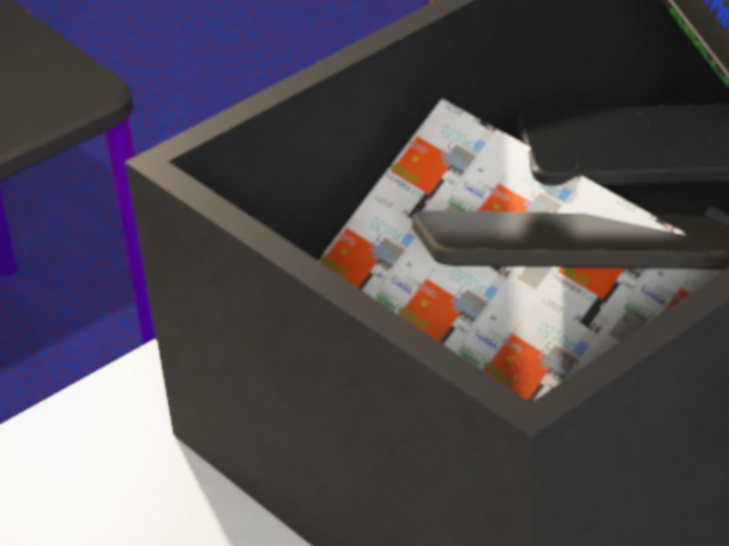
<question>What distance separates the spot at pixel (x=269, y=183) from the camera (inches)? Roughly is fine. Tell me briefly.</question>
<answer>Roughly 38in from the viewpoint.</answer>
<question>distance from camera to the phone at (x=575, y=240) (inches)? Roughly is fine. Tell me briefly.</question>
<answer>That's 34in.</answer>
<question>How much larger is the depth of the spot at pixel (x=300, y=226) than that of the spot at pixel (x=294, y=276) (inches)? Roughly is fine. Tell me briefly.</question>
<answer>Looks like 6in.</answer>
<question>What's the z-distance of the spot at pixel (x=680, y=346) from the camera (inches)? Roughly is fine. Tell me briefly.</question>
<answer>Depth: 31in.</answer>
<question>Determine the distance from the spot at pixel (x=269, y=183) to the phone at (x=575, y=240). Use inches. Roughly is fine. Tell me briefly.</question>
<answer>The distance is about 7in.</answer>
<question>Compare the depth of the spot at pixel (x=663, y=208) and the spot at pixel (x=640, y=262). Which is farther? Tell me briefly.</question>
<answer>The spot at pixel (x=663, y=208) is further.</answer>
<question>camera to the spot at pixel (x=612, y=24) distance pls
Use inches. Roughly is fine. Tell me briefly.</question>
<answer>Its depth is about 43in.</answer>
